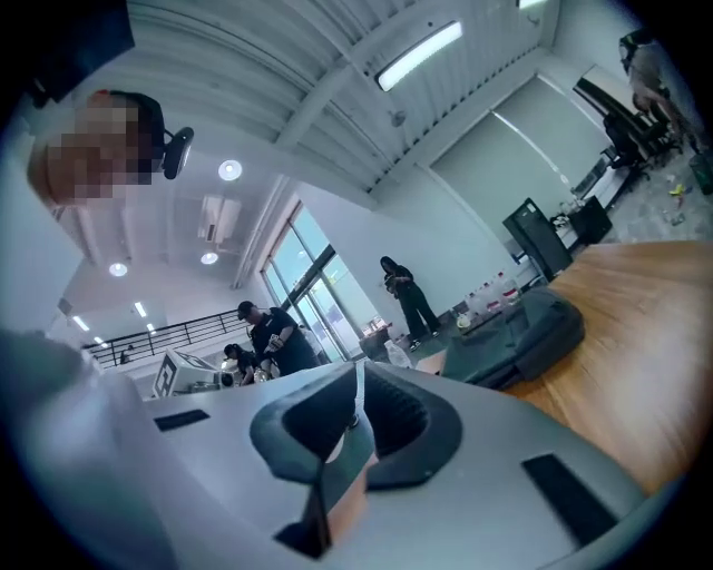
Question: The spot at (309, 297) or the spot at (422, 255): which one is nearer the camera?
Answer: the spot at (422, 255)

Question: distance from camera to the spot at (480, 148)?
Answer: 6.5 feet

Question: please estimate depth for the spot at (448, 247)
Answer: 8.1 feet

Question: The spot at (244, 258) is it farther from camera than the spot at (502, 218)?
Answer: yep

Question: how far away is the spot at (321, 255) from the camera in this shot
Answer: 14.1 feet

